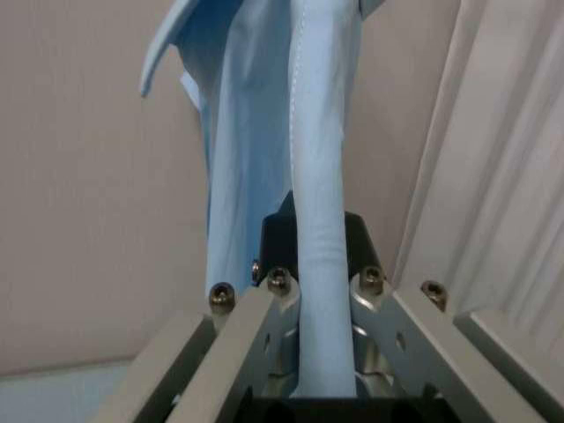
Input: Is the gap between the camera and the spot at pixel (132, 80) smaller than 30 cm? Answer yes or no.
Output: no
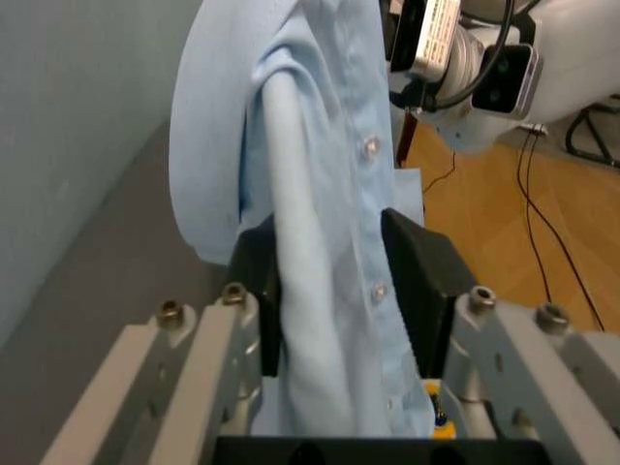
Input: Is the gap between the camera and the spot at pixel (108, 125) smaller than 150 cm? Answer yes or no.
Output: yes
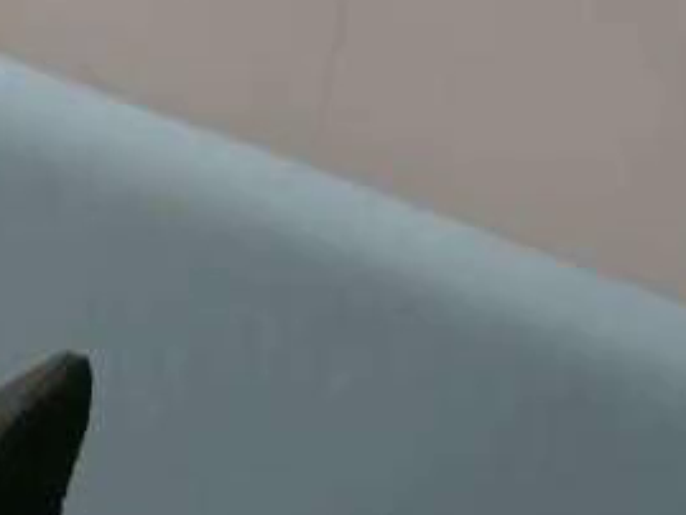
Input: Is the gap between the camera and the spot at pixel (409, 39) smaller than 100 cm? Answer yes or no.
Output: yes
